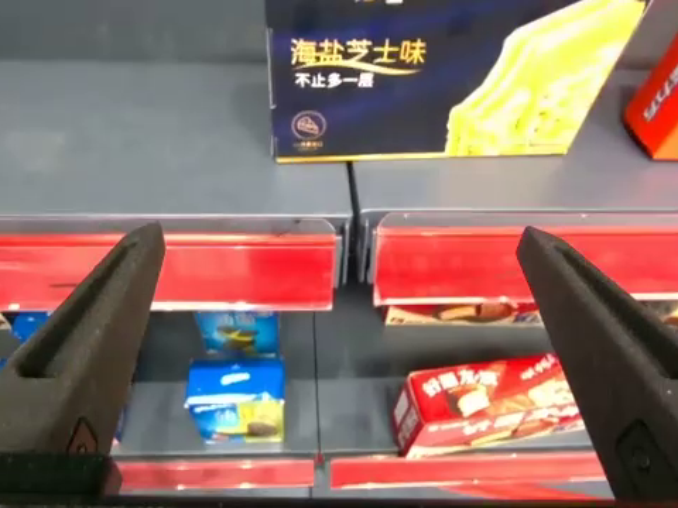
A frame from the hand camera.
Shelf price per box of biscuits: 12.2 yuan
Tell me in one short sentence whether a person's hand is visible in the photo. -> No, there is no person's hand in view.
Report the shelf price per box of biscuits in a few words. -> 12.2 yuan per box
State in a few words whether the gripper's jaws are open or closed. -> Open
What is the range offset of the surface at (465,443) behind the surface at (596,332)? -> 16.7 in
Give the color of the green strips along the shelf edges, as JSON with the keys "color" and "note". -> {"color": "red", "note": "The strips along the shelf edges are red, not green."}
